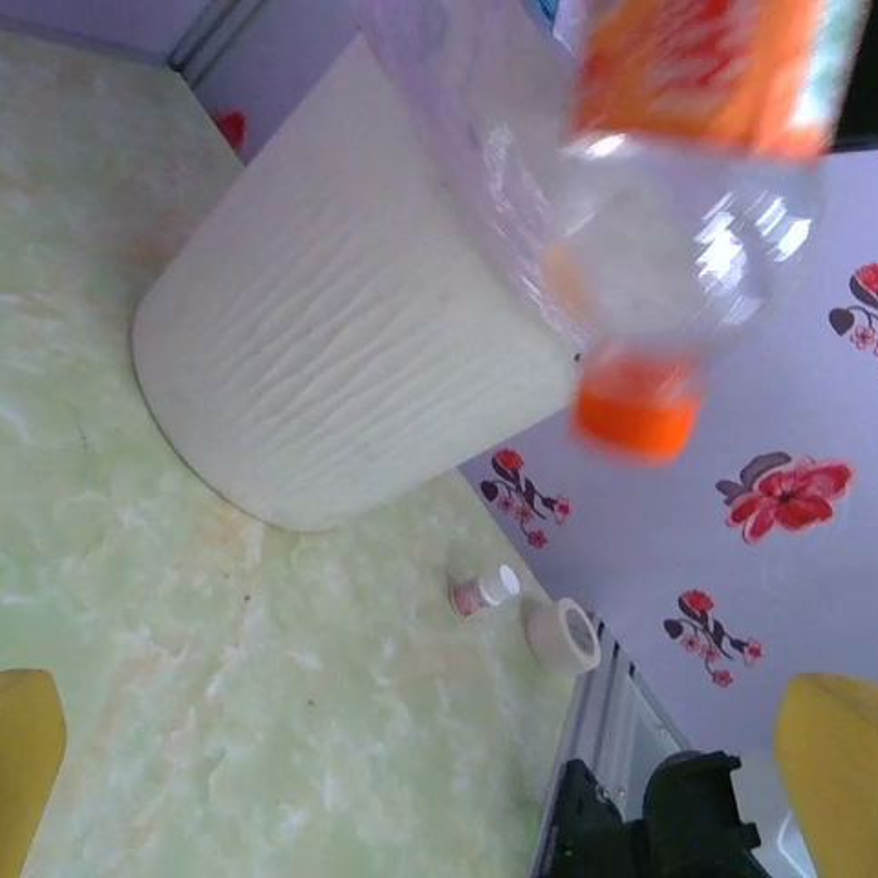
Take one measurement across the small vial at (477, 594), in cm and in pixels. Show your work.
True size ~ 5.8 cm
Opposite edges: (452, 606), (517, 577)
Apparent size = sqrt((517 - 452)**2 + (606 - 577)**2) = 71 px
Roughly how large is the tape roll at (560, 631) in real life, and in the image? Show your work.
True size ~ 6.5 cm
Opposite edges: (550, 603), (576, 673)
Apparent size = sqrt((576 - 550)**2 + (673 - 603)**2) = 75 px
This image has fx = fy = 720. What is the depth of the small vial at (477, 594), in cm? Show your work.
Depth = focal length * true size / apparent size = 720 * 5.8 / 71 = 58.8 cm
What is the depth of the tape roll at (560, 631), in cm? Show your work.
Depth = focal length * true size / apparent size = 720 * 6.5 / 75 = 62.4 cm
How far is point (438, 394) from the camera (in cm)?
37.3
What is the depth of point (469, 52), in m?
0.292
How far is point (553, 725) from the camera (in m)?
0.608
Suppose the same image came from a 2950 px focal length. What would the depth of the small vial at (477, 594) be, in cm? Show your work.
Depth = focal length * true size / apparent size = 2950 * 5.8 / 71 = 241.0 cm
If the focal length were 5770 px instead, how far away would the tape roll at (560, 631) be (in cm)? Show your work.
Depth = focal length * true size / apparent size = 5770 * 6.5 / 75 = 500.1 cm
